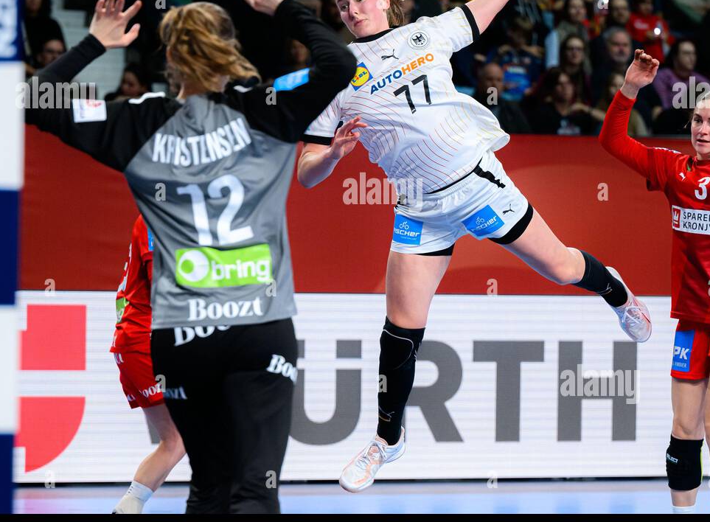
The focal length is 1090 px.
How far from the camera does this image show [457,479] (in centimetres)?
730

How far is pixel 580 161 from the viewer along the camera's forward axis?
7.42m

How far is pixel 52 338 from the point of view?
6916 millimetres

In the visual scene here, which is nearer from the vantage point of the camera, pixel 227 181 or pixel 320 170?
pixel 227 181

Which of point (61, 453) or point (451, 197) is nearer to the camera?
point (451, 197)

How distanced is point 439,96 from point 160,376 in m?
2.29

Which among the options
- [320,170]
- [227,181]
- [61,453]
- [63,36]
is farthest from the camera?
[63,36]

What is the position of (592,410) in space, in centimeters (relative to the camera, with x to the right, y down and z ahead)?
(161, 101, 740)

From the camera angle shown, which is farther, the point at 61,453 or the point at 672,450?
the point at 61,453

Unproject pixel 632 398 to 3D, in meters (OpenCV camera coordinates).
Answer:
(1.90, 0.94, 7.44)

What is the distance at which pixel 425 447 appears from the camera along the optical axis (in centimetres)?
727

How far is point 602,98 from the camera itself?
878 centimetres

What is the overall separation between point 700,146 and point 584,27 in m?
4.24

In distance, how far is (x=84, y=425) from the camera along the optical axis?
274 inches

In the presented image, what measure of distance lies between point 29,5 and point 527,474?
5.14m

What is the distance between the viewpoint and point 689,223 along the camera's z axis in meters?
5.35

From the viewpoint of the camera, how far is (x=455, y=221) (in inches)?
217

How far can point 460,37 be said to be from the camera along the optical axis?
5472 millimetres

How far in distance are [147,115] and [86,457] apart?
371 centimetres

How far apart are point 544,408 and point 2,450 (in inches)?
192

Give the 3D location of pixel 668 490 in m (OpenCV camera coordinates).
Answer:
(2.08, 1.53, 7.27)

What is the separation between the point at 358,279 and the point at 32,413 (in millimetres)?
2230

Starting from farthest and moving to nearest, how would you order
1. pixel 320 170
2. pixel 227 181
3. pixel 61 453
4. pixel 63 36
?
1. pixel 63 36
2. pixel 61 453
3. pixel 320 170
4. pixel 227 181
